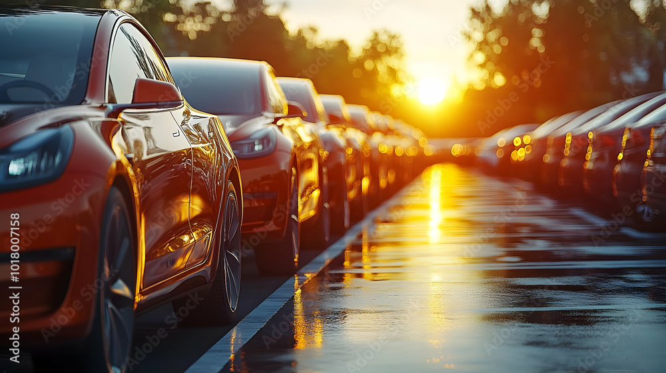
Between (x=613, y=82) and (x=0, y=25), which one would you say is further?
(x=613, y=82)

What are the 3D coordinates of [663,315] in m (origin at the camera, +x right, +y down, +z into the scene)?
(1.91, 0.75, 6.39)

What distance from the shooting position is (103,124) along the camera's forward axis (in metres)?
4.21

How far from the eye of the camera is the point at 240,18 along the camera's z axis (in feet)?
229

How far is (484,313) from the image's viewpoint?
6.57 meters

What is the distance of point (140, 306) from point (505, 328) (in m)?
2.26

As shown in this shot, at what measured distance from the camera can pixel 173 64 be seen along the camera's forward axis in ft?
30.4

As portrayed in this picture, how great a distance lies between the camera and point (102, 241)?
12.6 feet

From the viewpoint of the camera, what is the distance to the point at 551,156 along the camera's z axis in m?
20.9

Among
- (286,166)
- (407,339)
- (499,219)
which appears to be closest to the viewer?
(407,339)

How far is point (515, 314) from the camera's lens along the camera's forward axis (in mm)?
6512

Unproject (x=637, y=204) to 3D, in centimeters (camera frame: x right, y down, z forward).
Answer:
(341, 21, 1237)

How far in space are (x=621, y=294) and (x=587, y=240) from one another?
4.49m

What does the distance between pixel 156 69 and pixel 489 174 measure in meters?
35.7

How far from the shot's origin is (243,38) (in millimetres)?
51906

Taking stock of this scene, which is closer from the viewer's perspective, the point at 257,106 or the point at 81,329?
the point at 81,329

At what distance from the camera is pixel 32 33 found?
4961 millimetres

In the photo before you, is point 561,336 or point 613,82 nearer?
point 561,336

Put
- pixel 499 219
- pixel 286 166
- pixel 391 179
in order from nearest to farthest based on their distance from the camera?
pixel 286 166 → pixel 499 219 → pixel 391 179

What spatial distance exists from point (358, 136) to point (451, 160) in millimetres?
45835

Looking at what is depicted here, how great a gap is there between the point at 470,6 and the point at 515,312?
188 feet

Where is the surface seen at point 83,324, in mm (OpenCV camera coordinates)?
(-839, 465, 3715)

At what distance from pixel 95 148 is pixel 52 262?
19.9 inches
